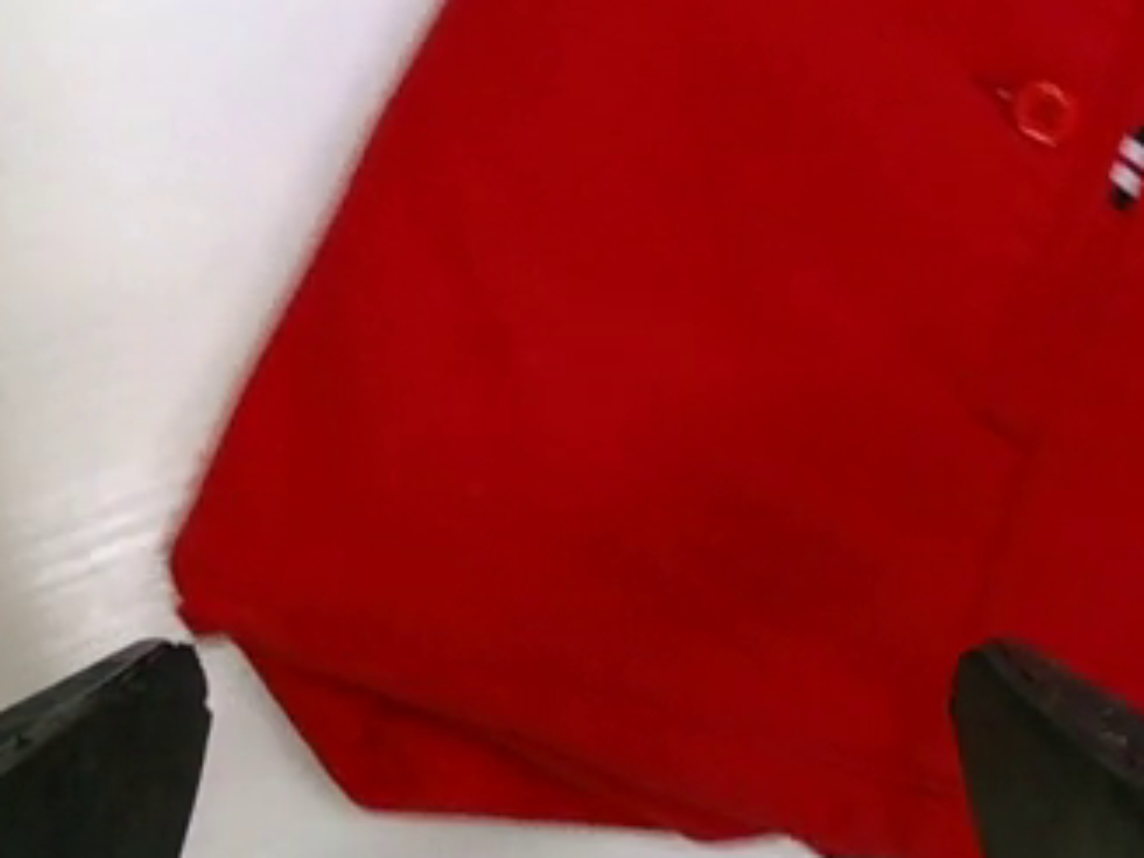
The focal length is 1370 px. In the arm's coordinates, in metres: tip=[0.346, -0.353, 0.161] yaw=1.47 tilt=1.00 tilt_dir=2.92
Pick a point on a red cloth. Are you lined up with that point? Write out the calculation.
Red cloth: pixel (904, 281)
Where the gripper would land if it went straight down: (492, 657)
Offset right in the picture ≈ 0.088 m
Offset up in the picture ≈ 0.079 m
Picture right, in the arm's axes = (cos(yaw), sin(yaw)) = (cos(1.47), sin(1.47)) = (0.101, 0.995)
Picture up, in the arm's axes = (-sin(yaw), cos(yaw)) = (-0.995, 0.101)
Move = offset right * picture right + offset up * picture up = 0.088 * (0.101, 0.995) + 0.079 * (-0.995, 0.101) = (-0.070, 0.096) m
Target = tip + move = (0.346, -0.353) + (-0.070, 0.096) = (0.276, -0.257) m
Length of the move = sqrt((-0.070)^2 + 0.096^2) = 0.119 m
Lined up (within 0.02 m)? 0.119 >= 0.02, so no
